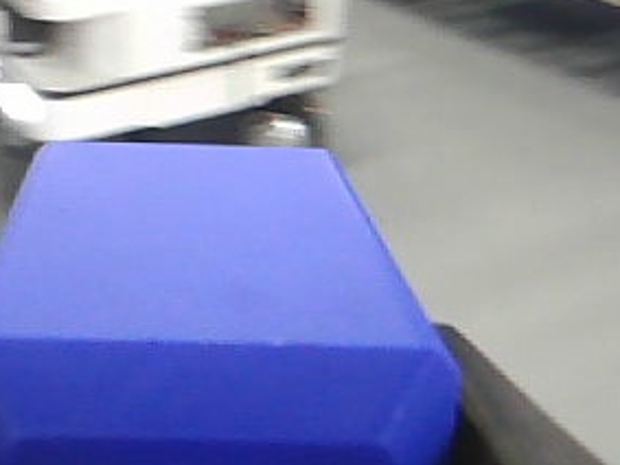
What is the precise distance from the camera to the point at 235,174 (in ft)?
0.504

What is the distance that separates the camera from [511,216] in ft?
7.796

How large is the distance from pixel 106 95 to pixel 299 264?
2.004 metres

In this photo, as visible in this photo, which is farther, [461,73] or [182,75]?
[461,73]

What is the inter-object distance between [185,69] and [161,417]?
2.091 meters

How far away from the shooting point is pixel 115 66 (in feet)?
6.696

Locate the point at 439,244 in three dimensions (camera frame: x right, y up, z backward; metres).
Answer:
(0.261, -0.023, -2.256)

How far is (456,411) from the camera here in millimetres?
105

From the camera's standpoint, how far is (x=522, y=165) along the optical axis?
102.19 inches

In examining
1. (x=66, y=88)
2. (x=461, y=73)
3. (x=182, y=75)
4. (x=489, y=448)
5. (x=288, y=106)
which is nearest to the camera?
(x=489, y=448)

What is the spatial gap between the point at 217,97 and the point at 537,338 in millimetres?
779

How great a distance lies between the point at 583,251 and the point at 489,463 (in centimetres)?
223.0

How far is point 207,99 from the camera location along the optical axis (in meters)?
2.207

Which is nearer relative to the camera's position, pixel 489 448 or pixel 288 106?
pixel 489 448

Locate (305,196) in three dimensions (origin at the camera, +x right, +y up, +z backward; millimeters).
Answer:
(0, 5, -141)

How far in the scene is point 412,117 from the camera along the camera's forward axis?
2.828m

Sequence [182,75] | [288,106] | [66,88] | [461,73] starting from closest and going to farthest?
1. [66,88]
2. [182,75]
3. [288,106]
4. [461,73]

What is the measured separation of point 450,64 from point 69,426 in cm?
315.9

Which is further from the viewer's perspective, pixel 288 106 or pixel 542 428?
pixel 288 106

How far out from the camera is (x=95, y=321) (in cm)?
10.2

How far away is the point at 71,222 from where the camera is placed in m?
0.120

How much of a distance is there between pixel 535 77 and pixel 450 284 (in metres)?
1.187

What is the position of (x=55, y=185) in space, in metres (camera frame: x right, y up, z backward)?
(-0.032, 0.006, -0.134)
